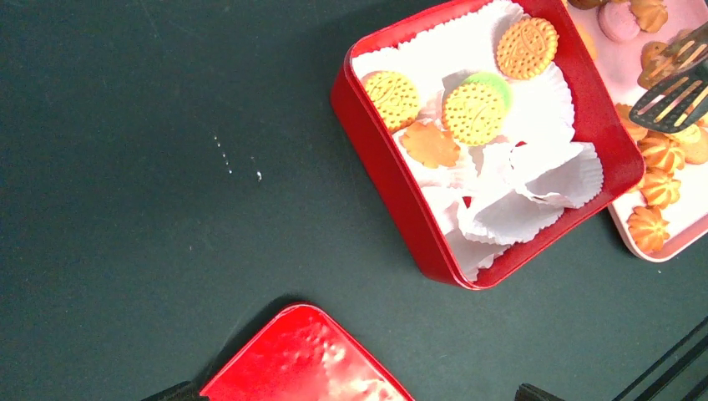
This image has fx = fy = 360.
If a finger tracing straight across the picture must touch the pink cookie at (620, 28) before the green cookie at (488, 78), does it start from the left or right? Right.
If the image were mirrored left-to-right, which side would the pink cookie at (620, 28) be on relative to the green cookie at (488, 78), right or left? Left.
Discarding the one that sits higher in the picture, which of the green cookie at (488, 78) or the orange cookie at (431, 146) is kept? The orange cookie.
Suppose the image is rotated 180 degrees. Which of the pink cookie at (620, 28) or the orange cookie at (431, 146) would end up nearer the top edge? The orange cookie.
